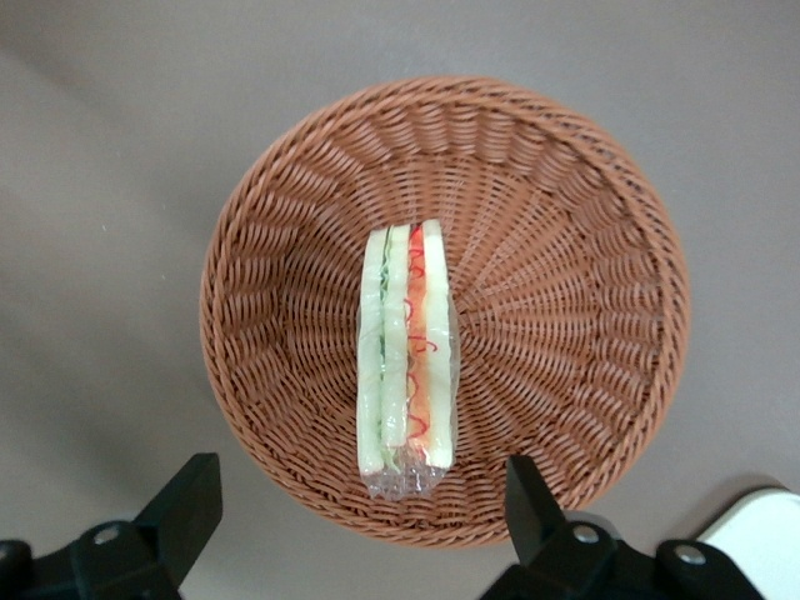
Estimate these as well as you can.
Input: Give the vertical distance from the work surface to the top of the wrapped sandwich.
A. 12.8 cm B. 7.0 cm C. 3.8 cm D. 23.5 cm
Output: A
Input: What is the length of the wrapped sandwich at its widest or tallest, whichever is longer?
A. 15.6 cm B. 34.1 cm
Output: A
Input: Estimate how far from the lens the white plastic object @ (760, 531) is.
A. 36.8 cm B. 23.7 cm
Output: A
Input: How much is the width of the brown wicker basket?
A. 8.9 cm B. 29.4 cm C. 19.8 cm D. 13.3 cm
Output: B
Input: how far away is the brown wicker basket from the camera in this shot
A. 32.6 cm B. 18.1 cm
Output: A
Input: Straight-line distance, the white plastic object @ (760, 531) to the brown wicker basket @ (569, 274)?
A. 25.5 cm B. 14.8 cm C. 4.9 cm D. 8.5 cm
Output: A
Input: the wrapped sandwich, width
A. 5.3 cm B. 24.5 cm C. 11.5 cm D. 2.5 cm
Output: A
